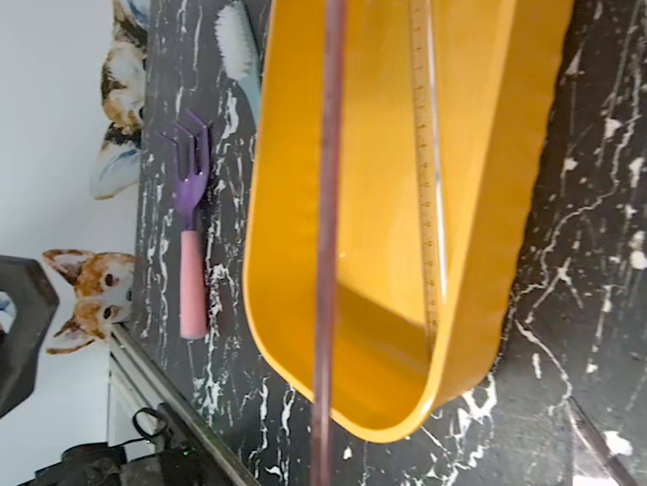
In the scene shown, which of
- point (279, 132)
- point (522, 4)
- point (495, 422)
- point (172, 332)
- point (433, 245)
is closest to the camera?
point (522, 4)

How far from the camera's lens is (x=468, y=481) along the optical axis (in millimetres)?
280

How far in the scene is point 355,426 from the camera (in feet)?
0.83

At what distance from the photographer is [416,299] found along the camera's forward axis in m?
0.30

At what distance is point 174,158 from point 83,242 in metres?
0.24

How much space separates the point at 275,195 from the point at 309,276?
59mm

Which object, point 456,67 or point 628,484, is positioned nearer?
point 628,484

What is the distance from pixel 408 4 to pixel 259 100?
6.77 inches

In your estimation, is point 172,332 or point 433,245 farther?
point 172,332

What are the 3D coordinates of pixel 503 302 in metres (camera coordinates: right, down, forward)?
(0.088, 0.028, 0.251)

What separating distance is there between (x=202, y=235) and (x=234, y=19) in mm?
201

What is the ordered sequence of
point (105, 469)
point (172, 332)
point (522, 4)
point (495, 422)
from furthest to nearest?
1. point (172, 332)
2. point (105, 469)
3. point (495, 422)
4. point (522, 4)

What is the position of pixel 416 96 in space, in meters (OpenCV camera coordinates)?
(0.054, -0.079, 0.300)

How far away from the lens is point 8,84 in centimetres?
64.3

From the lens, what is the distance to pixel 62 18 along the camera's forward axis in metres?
0.66

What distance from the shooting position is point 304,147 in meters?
0.33

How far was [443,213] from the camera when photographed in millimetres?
285

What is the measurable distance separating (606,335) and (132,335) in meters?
0.64

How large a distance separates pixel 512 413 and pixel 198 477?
1.216ft

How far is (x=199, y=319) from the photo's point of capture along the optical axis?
516mm

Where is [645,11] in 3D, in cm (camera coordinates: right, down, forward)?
(13.1, -8.8, 21.2)

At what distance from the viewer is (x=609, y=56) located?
223 millimetres
